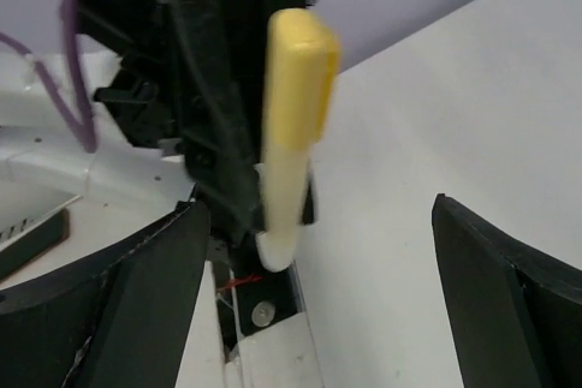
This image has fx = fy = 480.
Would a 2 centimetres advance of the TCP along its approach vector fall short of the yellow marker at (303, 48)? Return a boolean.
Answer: True
